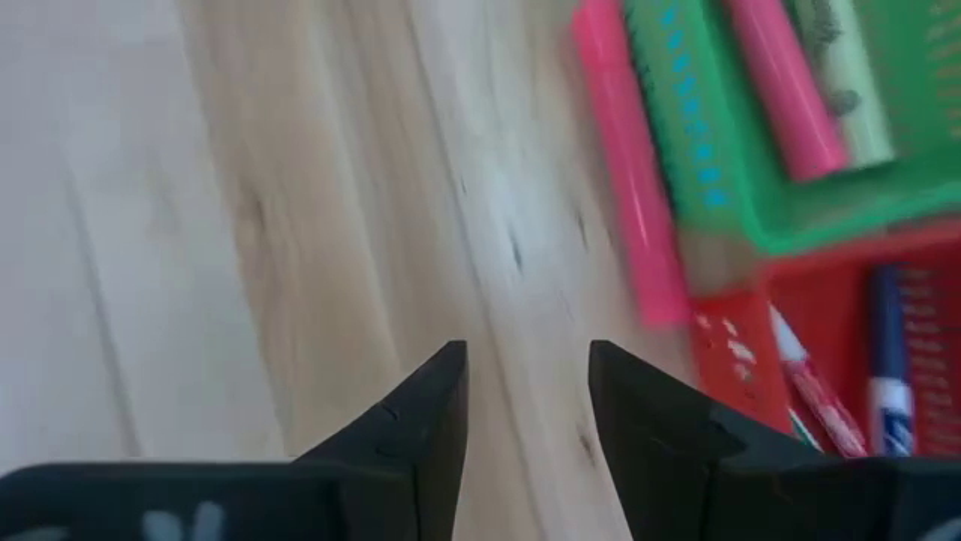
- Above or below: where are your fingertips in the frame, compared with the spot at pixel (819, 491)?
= above
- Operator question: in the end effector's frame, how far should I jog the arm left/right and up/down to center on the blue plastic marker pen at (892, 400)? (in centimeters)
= right: 14.1; down: 5.1
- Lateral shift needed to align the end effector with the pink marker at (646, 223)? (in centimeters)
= right: 4.7
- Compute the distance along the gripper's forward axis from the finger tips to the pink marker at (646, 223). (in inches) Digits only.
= 2.7
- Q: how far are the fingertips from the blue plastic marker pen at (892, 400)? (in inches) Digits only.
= 6.3
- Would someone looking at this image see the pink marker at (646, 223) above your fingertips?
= yes
